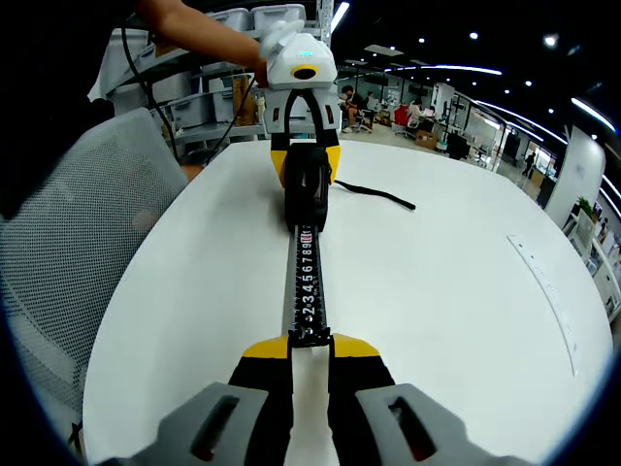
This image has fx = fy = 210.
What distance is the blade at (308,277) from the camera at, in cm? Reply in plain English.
Along the camera's viewing axis, the blade at (308,277) is 15.8 cm out.
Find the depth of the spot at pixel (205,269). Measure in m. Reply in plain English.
From the viewpoint of this photo, the spot at pixel (205,269) is 0.178 m away.
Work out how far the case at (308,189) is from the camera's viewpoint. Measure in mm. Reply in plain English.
From the lens, the case at (308,189) is about 191 mm away.
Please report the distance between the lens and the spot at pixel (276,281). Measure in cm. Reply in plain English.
Looking through the camera, the spot at pixel (276,281) is about 17.5 cm away.
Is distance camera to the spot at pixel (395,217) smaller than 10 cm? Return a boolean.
False
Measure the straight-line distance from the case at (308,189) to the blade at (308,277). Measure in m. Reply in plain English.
Measured in 3D, the distance from the case at (308,189) to the blade at (308,277) is 0.083 m.
